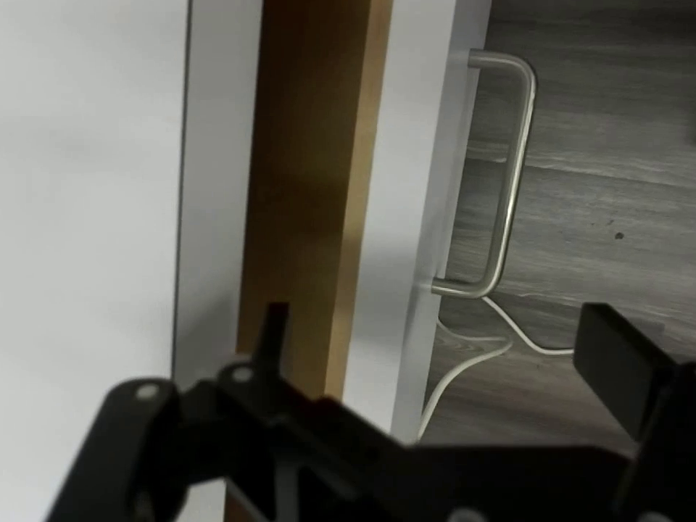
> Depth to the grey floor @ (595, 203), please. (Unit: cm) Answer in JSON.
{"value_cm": 91.6}
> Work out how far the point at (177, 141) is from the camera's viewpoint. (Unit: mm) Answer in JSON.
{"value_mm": 136}
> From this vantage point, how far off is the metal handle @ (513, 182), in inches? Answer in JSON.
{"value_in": 9.4}
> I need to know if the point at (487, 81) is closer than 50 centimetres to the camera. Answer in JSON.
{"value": false}
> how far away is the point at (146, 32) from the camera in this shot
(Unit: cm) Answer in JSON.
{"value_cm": 13.3}
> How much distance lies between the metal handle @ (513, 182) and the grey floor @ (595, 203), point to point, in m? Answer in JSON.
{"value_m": 0.764}
